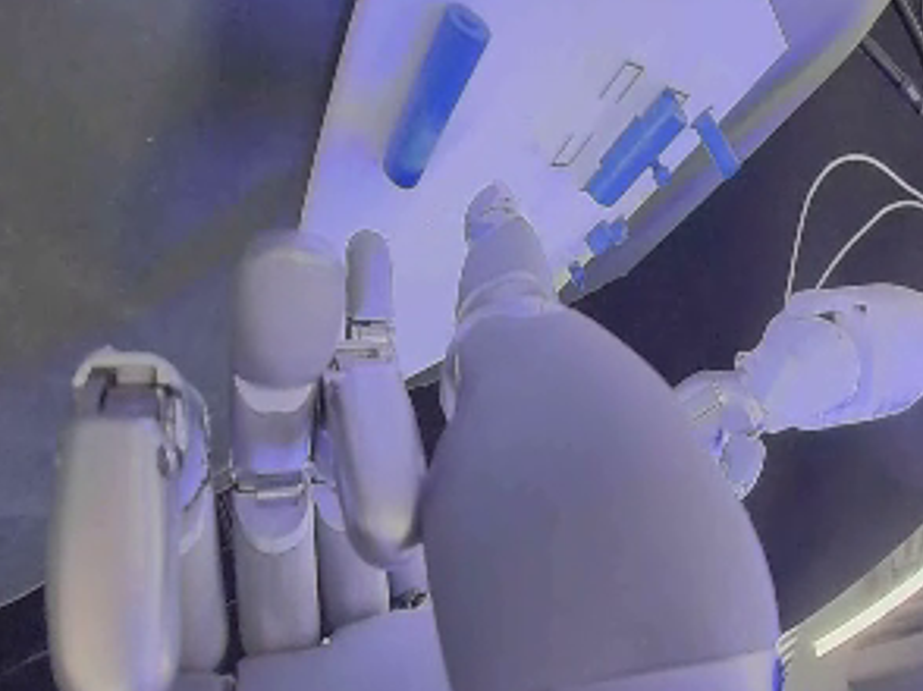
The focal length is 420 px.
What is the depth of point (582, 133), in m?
0.187
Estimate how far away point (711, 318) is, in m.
0.782
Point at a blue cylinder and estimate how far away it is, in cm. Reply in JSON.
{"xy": [456, 42], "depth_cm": 9.8}
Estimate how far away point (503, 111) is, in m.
0.155
